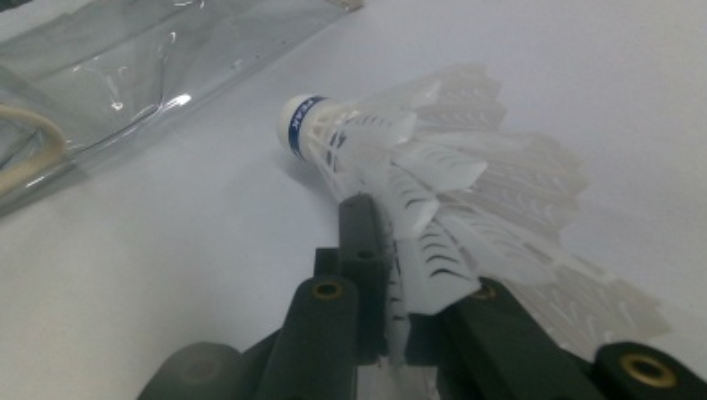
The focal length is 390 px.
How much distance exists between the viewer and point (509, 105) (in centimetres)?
16.8

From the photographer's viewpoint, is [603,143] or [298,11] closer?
[603,143]

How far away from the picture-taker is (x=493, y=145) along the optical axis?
0.145 meters

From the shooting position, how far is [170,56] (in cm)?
23.6

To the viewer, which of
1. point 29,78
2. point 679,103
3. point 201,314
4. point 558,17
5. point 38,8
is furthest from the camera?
point 38,8

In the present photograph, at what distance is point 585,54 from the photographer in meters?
0.181

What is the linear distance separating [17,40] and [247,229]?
287 mm

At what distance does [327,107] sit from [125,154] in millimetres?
108

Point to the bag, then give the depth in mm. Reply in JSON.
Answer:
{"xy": [123, 69], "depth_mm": 236}

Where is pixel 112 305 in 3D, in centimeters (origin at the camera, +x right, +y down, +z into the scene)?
(-8.5, 3.7, 13.5)

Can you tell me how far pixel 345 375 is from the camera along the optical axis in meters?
0.051

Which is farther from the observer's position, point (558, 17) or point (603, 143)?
point (558, 17)

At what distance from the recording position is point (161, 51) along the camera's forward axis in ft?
0.793

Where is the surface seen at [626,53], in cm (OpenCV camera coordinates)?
(12.2, -6.6, 17.7)

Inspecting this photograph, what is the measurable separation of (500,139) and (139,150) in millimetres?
163

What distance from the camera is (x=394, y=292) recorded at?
78mm

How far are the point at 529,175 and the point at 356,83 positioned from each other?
0.098 metres

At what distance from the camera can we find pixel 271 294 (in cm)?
12.9
